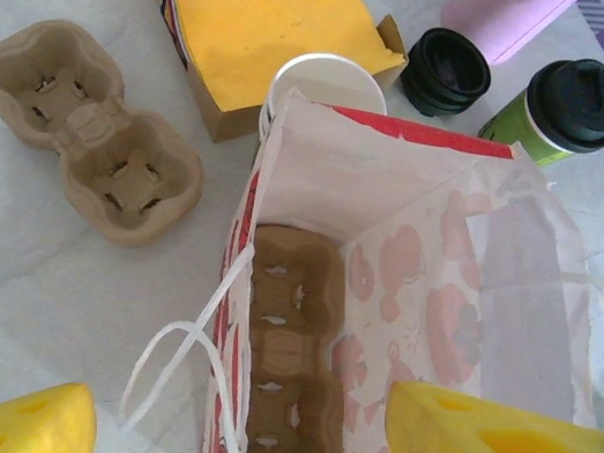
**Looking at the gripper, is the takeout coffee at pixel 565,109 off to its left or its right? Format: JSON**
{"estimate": "right"}

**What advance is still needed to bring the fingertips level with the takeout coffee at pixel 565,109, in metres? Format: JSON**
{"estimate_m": 0.327}

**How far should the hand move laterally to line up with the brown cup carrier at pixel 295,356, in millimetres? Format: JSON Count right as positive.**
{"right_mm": 48}

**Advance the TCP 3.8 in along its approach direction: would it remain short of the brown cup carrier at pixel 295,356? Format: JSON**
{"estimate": true}

